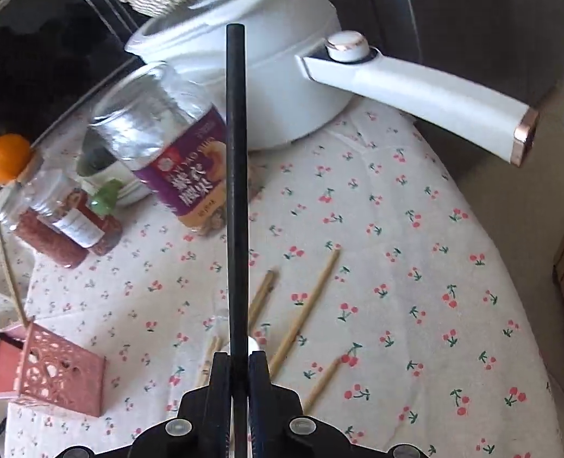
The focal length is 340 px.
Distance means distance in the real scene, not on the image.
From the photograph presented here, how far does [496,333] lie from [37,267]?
601 mm

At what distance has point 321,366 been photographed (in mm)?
226

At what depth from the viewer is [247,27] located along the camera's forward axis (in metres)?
0.250

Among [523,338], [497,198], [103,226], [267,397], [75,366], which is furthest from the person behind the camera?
[497,198]

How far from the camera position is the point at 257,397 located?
87 mm

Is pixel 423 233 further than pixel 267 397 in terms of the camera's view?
Yes

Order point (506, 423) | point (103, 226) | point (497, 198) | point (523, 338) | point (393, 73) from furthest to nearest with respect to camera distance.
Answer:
point (497, 198), point (103, 226), point (393, 73), point (523, 338), point (506, 423)

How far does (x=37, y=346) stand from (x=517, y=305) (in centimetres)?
38.8

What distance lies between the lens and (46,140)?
48.9cm

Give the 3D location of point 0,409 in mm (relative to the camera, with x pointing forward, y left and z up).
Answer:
(671, 901, -556)

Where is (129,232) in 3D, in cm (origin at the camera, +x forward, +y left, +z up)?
(39.4, 19.2, 0.0)

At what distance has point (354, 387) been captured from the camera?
0.209m

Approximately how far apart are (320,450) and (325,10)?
1.173 feet

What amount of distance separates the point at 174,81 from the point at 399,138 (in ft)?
0.738

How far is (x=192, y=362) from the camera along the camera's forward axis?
0.261m

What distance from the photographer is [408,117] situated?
0.349 meters

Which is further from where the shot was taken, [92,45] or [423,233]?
[92,45]

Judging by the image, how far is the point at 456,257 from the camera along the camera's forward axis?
0.238 m

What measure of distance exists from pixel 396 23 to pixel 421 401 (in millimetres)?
431

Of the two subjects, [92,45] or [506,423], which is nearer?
[506,423]

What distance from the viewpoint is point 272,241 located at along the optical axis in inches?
12.17

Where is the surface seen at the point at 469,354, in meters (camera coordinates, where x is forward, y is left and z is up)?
(0.191, -0.131, -0.079)

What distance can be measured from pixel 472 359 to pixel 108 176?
411mm
